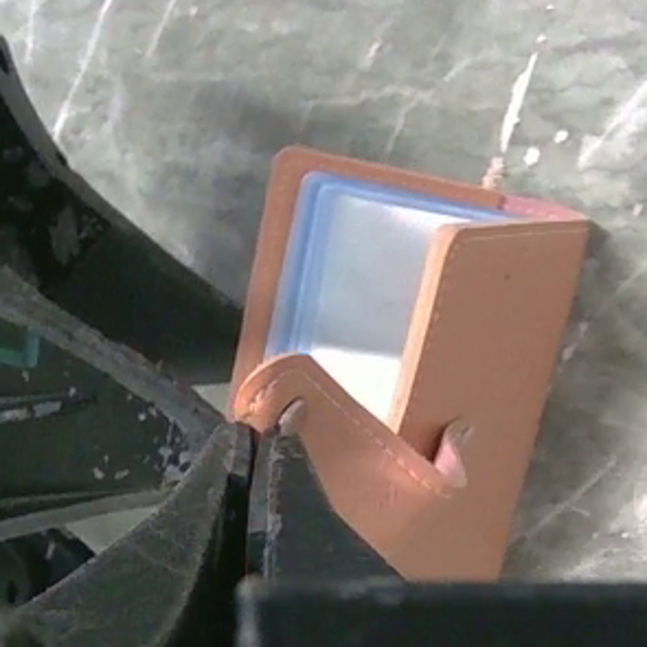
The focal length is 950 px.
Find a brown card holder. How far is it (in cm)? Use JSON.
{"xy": [428, 501], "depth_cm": 18.8}
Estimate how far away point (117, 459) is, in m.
0.193
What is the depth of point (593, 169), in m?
0.231
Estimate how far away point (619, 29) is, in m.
0.224
